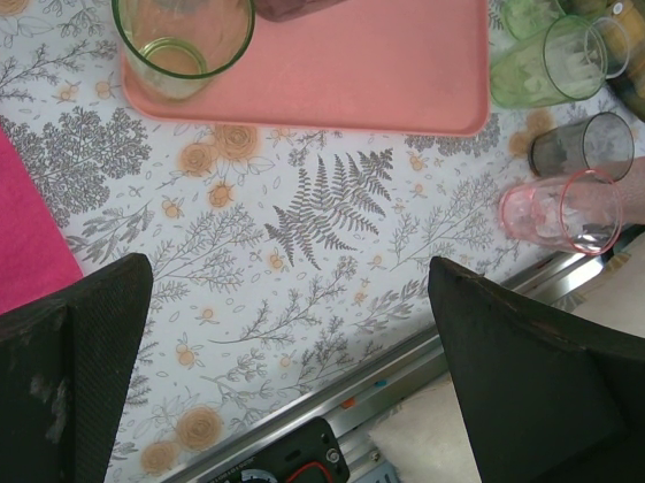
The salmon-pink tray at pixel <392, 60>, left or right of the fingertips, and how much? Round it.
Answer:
Something like 0.11 m right.
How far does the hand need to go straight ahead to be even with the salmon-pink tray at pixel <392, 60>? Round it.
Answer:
Looks like 0.34 m.
